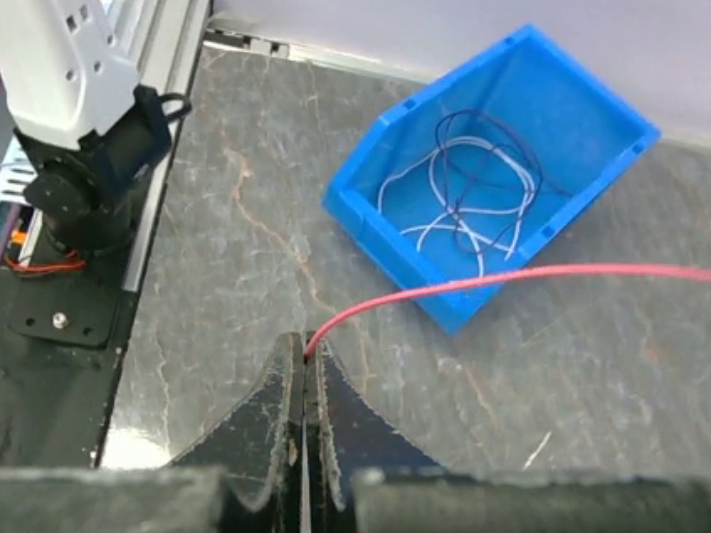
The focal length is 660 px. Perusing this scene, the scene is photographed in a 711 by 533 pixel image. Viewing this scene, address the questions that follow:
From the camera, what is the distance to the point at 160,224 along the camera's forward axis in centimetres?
52.9

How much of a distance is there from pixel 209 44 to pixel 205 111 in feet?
0.288

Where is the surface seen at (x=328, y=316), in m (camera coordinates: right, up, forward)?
(-0.022, -0.040, 0.527)

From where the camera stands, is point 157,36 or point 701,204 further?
point 701,204

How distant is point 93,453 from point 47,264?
14.4 centimetres

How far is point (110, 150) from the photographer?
0.377 metres

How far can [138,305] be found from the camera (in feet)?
1.607

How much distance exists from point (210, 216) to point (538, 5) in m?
0.405

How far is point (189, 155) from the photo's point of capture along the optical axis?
569 millimetres

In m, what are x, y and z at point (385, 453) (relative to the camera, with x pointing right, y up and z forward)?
(0.004, -0.024, 0.085)

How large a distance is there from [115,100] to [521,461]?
38.8 centimetres

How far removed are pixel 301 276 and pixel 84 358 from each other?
0.180 metres

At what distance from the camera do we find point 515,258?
18.42 inches

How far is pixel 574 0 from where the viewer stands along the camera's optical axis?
26.67 inches

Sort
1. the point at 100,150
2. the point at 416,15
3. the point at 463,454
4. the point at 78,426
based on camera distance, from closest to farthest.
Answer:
the point at 100,150 → the point at 78,426 → the point at 463,454 → the point at 416,15

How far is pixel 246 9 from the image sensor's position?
0.701 meters

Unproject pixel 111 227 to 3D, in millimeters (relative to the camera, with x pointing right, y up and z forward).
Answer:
(-174, 28, 459)

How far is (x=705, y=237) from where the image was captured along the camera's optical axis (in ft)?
2.237

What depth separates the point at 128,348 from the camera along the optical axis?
0.472 m

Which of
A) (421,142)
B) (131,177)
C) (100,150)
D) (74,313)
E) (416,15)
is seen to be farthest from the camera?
(416,15)

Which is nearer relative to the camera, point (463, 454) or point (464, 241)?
point (463, 454)

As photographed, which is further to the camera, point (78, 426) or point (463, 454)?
point (463, 454)

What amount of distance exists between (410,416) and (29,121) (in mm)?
333
